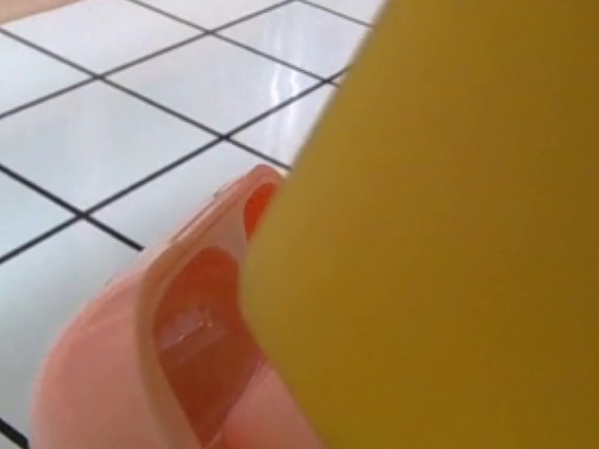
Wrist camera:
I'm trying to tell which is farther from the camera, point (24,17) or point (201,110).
Point (24,17).

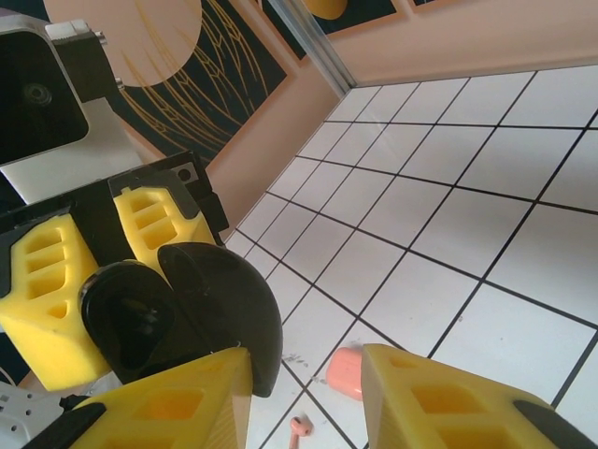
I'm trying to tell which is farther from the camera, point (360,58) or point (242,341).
Point (360,58).

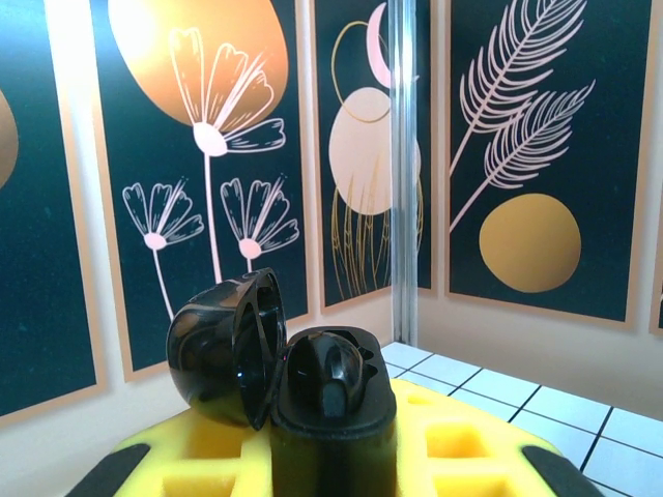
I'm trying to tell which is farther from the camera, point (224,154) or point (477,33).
Point (477,33).

